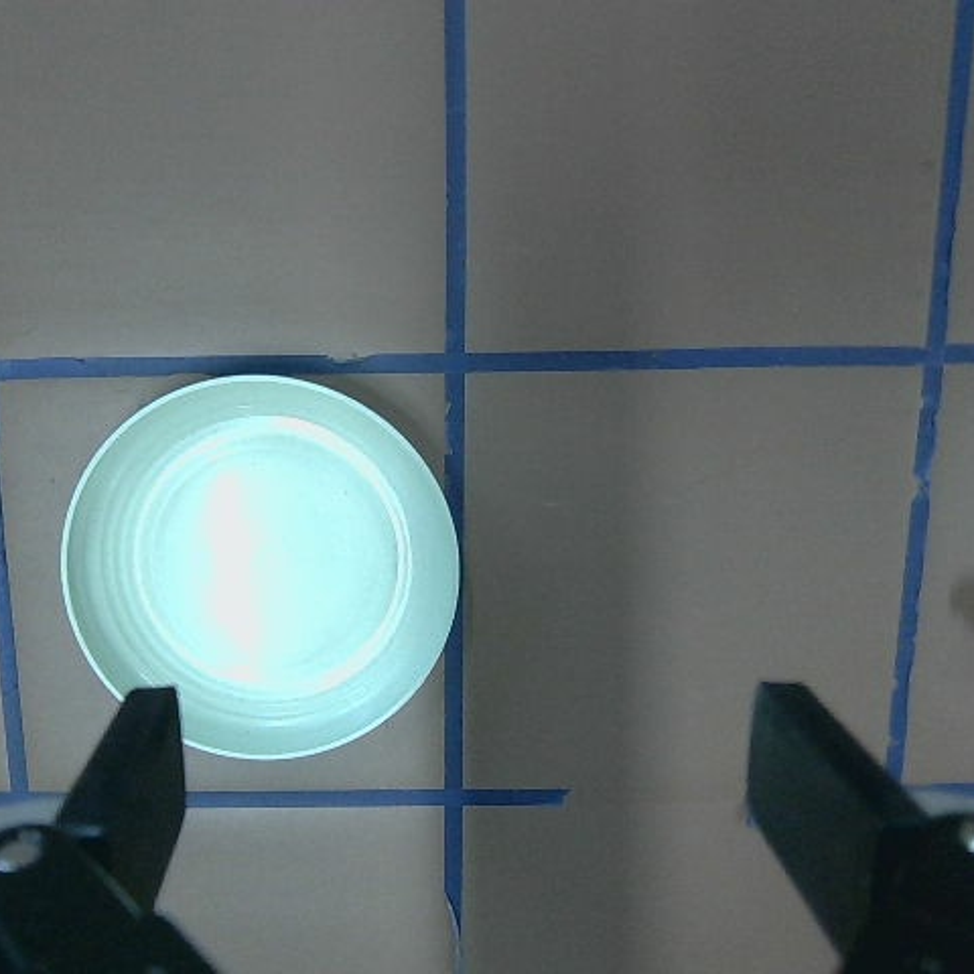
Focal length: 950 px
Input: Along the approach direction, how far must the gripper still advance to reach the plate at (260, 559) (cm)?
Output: 32.2 centimetres more.
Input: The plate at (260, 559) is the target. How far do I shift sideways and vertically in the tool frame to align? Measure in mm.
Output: To center the plate at (260, 559) on the tool axis, the gripper moves 88 millimetres left and 68 millimetres down.
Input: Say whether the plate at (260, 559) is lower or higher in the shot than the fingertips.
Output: The plate at (260, 559) is higher in the shot.
